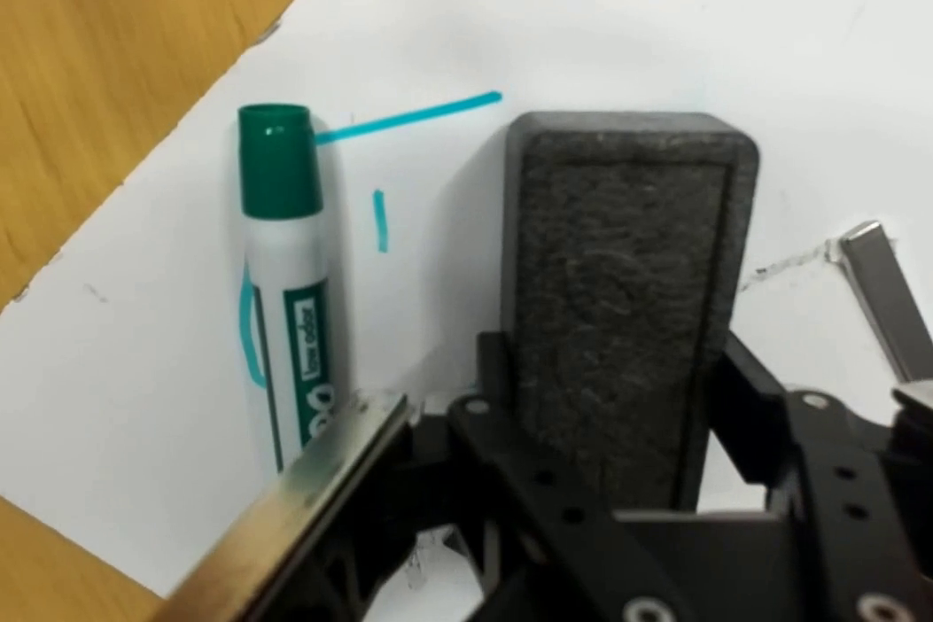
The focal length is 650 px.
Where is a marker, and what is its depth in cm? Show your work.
Position in the image: (281, 190)
Edges: (253, 289), (325, 285)
Size in pixels = sqrt((325 - 253)**2 + (289 - 285)**2) = 72 px
Actual size ~ 1.6 cm
Depth = focal length * actual size / size in pixels = 650 * 1.6 / 72 = 14.4 cm
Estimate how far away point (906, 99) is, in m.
0.16
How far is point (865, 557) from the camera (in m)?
0.08
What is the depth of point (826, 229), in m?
0.17
